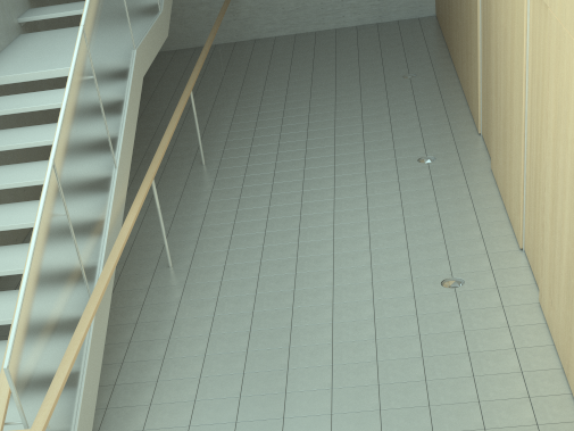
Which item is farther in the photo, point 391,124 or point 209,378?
point 391,124

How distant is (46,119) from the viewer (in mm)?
11384

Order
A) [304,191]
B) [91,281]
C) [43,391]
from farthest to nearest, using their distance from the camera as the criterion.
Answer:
[304,191] > [91,281] > [43,391]

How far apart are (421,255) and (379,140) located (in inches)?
124

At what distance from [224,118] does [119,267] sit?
4.31 m

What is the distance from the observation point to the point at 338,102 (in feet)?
42.5

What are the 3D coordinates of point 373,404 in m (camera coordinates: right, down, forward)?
(0.58, 1.23, 6.38)

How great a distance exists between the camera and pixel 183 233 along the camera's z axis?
31.6 feet

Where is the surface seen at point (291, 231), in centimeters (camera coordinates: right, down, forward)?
(4, 16, 933)

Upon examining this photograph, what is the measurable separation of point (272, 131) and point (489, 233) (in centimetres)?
420

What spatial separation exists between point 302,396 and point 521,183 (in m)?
2.73

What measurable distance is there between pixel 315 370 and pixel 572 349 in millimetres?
1790

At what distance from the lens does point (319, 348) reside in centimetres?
719

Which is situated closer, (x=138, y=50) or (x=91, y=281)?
(x=91, y=281)

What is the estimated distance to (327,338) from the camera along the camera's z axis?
7317 mm

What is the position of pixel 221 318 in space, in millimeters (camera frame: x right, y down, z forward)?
(-529, 814, 7846)

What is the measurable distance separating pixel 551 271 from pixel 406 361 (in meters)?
1.16

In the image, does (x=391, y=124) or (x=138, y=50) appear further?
(x=391, y=124)

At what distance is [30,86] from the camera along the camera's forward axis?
1102cm

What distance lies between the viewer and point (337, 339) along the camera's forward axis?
7.28 metres

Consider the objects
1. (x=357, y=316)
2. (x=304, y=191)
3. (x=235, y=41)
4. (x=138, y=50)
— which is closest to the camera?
(x=357, y=316)

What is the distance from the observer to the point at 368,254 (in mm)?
8628

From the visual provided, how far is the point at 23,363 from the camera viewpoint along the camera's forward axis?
5.30 metres
